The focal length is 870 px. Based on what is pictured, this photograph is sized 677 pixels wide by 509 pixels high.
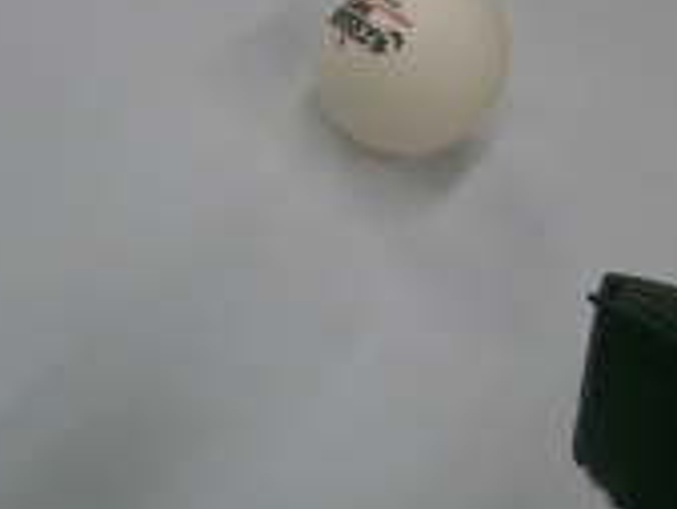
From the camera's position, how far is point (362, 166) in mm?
202

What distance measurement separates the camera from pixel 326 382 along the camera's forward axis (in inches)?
6.83

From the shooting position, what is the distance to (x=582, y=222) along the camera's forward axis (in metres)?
0.21

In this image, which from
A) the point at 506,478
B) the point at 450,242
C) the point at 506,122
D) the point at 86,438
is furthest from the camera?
the point at 506,122

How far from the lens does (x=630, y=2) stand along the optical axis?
10.04 inches

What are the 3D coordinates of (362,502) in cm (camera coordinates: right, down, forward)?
(0.4, 4.6, 16.4)

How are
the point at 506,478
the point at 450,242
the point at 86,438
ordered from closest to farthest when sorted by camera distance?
1. the point at 86,438
2. the point at 506,478
3. the point at 450,242

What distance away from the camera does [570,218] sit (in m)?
0.21

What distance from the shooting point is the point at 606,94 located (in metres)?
0.23

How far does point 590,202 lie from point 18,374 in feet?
0.44

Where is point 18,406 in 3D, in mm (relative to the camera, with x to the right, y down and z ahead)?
(-59, 28, 152)

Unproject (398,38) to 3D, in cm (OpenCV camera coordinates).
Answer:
(1.0, -4.2, 17.5)

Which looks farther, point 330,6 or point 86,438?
point 330,6

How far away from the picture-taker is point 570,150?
0.22m

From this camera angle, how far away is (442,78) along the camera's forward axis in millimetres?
179

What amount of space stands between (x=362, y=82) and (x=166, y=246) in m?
0.05

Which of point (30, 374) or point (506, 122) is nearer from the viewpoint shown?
point (30, 374)

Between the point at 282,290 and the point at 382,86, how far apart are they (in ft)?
0.15

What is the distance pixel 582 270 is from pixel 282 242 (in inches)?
2.64

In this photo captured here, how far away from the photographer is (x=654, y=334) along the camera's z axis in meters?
0.08

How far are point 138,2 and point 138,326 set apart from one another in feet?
0.28

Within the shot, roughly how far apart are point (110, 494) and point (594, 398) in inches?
3.71

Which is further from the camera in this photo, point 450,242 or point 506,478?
point 450,242
